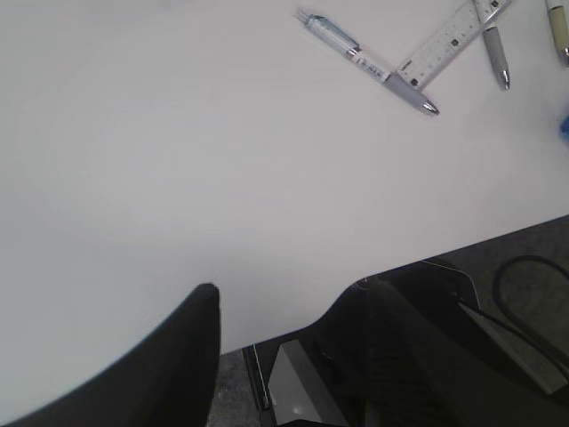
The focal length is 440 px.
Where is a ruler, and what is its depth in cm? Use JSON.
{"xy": [475, 15], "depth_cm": 39.0}
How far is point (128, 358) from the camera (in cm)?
8.2
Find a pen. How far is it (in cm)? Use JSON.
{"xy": [316, 24], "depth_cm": 36.8}
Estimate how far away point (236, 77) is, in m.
0.364
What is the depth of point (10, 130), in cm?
33.7
